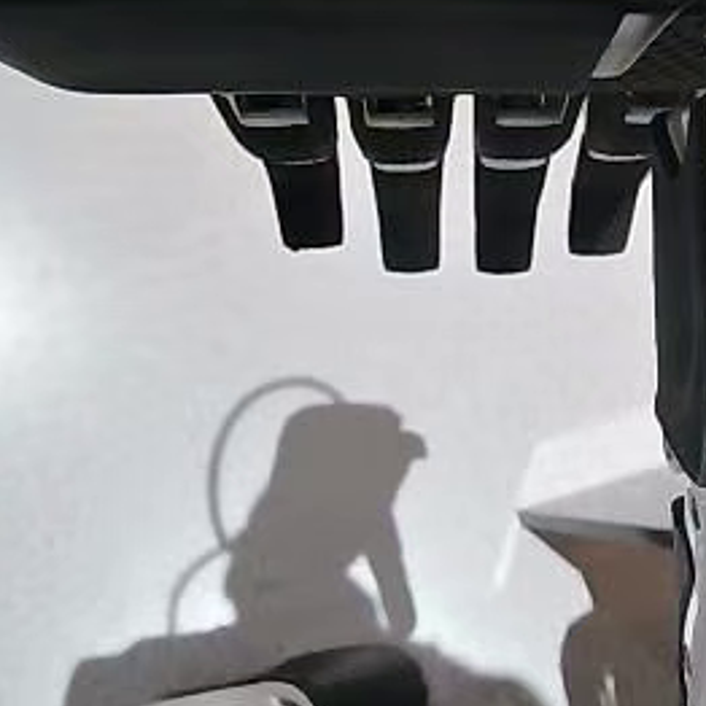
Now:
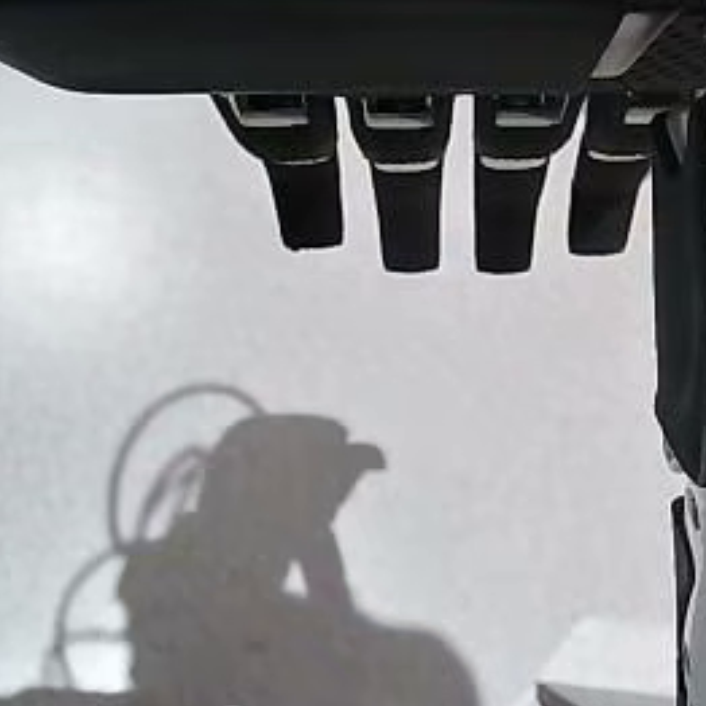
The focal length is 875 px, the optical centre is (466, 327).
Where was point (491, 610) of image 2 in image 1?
[451, 474]
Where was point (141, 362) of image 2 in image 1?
[56, 396]
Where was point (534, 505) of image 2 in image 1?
[453, 373]
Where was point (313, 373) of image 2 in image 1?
[214, 342]
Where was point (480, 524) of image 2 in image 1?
[413, 408]
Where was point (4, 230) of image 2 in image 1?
out of view
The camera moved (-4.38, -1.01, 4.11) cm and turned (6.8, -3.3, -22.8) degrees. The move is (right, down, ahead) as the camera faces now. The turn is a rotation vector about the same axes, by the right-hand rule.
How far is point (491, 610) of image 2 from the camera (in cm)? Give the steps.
In image 1: (451, 474)
Lens distortion: small
With the camera's turn undone = (451, 474) rotated by (-6.8, 3.3, 22.8) degrees = (422, 573)
Parallax in x = 422 − 491 = -69 px
Pixels from centre = 422 − 466 = -44 px
Depth = (focal length × move right − pixels from centre × move ahead) ÷ parallax = (875 × (-4.38) − (-44) × 4.11) ÷ (-69) = (-3832.5 − (-180.84)) ÷ (-69) = -3651.66 ÷ (-69) = 52.9 cm
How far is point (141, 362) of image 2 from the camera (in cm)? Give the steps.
In image 1: (56, 396)
Lens distortion: small
With the camera's turn undone = (56, 396) rotated by (-6.8, 3.3, 22.8) degrees = (98, 343)
Parallax in x = 98 − 141 = -43 px
Pixels from centre = 98 − 466 = -368 px
Depth = (focal length × move right − pixels from centre × move ahead) ÷ parallax = (875 × (-4.38) − (-368) × 4.11) ÷ (-43) = (-3832.5 − (-1512.48)) ÷ (-43) = -2320.02 ÷ (-43) = 54.0 cm
